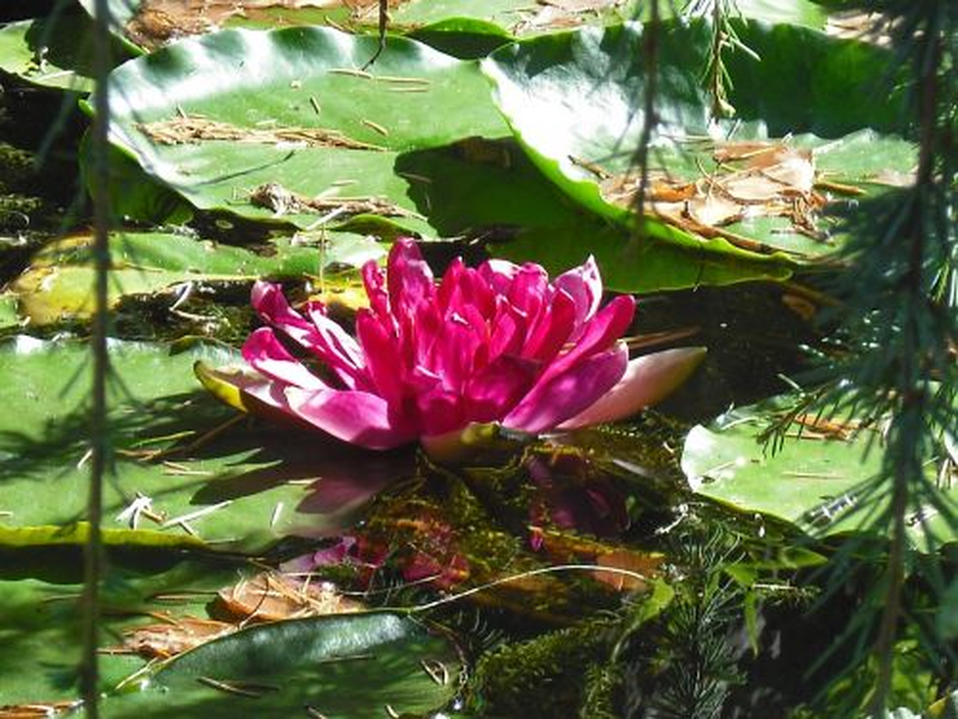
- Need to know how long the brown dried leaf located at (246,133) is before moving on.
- 8.1 cm.
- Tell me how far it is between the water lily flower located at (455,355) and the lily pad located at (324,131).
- 20.3 cm.
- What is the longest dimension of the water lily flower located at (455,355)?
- 13.2 cm.
